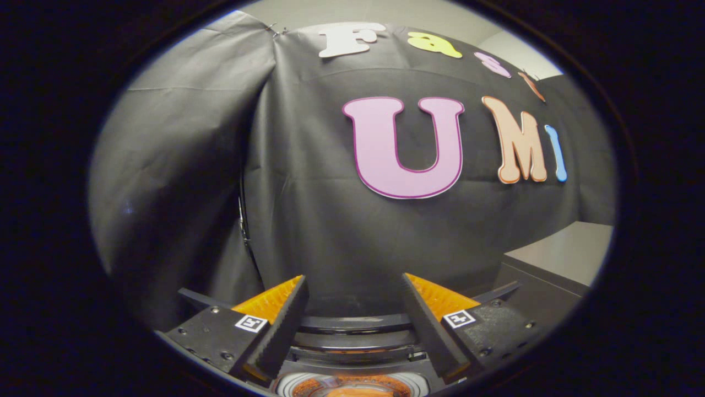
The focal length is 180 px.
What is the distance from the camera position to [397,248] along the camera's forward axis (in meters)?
0.42

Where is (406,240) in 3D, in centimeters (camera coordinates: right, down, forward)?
(12.0, 9.7, 42.0)

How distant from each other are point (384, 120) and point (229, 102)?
0.39 m

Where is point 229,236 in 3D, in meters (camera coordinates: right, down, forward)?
(-0.302, 0.084, 0.345)

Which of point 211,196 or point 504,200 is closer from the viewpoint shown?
point 211,196

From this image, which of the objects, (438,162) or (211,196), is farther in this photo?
(438,162)

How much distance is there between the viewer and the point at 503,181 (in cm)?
37.2

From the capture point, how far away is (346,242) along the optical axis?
427 mm

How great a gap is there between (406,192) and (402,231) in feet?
0.35

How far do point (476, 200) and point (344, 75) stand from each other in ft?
1.79

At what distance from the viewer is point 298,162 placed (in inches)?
16.35

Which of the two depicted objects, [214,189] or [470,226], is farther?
[470,226]

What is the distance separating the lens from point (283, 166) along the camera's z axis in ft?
1.35

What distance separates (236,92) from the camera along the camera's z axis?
0.943ft

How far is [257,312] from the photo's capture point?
75 millimetres

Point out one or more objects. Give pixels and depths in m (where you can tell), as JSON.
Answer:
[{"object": "small square black-and-white marker", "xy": [251, 323], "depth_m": 0.057}, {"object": "grey flat-topped cabinet", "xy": [556, 259]}, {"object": "pale plain wall", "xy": [429, 16]}]

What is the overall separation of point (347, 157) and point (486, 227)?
1.418 feet

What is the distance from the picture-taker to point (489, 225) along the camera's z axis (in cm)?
40.4
